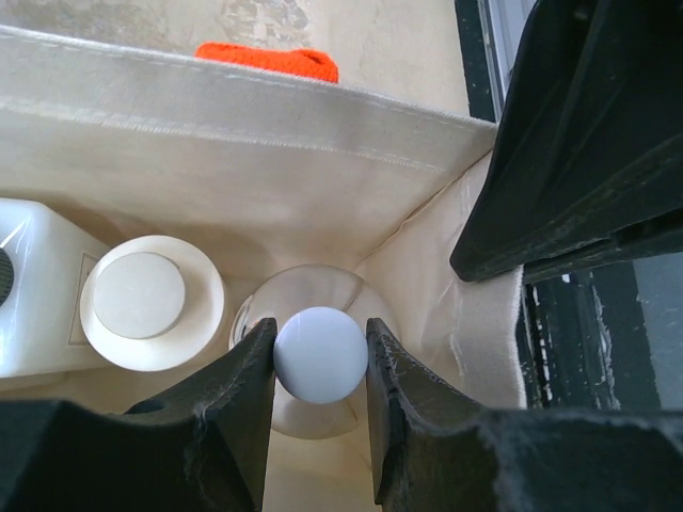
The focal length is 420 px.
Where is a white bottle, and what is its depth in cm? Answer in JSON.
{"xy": [155, 304], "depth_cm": 18.4}
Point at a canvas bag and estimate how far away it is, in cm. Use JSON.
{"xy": [273, 171], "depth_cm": 17.3}
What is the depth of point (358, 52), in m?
0.41
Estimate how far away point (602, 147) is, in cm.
8.6
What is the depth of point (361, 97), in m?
0.13
